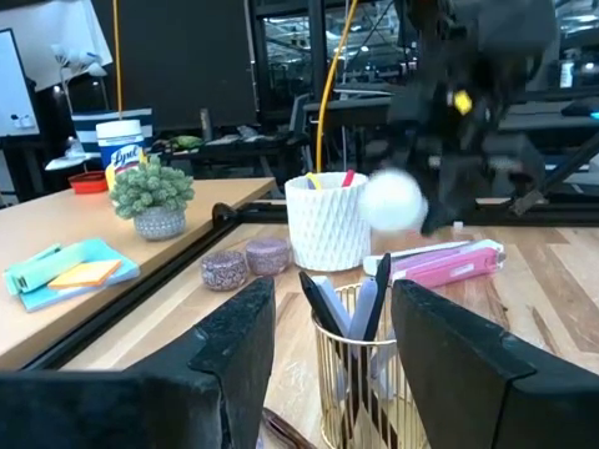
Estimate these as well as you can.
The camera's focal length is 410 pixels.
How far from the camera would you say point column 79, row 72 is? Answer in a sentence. Looking through the camera, point column 79, row 72 is about 346 centimetres away.
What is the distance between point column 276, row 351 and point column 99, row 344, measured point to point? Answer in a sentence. The actual distance between point column 276, row 351 and point column 99, row 344 is close to 20 centimetres.
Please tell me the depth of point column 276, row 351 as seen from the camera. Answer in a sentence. In this image, the depth of point column 276, row 351 is roughly 41 centimetres.
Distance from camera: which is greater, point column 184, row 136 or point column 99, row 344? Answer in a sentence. Between point column 184, row 136 and point column 99, row 344, the one lying at greater depth is point column 184, row 136.
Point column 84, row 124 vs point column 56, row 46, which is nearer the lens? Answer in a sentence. Of point column 84, row 124 and point column 56, row 46, nearest the camera position is point column 84, row 124.
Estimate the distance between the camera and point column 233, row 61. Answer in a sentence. Point column 233, row 61 lies at roughly 281 centimetres from the camera.
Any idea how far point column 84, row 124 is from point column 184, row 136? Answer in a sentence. The distance from point column 84, row 124 to point column 184, row 136 is 63 centimetres.
